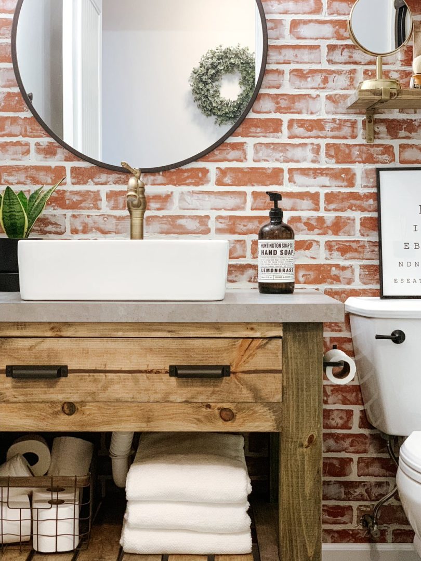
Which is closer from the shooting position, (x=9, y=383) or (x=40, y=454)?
(x=9, y=383)

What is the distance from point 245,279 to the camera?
1.63m

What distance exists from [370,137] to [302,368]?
32.3 inches

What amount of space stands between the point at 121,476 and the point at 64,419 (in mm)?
400

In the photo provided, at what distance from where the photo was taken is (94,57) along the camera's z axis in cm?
160

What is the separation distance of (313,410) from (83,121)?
1.08 meters

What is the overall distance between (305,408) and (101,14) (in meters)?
1.28

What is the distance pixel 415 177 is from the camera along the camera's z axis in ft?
5.27

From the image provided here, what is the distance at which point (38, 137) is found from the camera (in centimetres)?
161

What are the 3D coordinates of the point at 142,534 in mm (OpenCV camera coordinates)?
(-155, 576, 1202)

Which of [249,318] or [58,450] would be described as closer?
[249,318]

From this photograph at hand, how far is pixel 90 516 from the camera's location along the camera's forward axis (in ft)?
4.30

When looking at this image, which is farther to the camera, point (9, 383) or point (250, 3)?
point (250, 3)

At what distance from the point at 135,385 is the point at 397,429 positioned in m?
0.77

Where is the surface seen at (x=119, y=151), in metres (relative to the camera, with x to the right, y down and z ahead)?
(-0.28, -0.39, 1.60)

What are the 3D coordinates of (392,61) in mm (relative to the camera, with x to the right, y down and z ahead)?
(550, -665, 1607)

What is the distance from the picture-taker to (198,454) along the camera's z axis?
4.24 feet

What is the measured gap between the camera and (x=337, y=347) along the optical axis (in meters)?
1.63

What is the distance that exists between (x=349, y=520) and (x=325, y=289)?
2.37ft

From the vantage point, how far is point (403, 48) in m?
1.61

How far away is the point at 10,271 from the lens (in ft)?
4.68
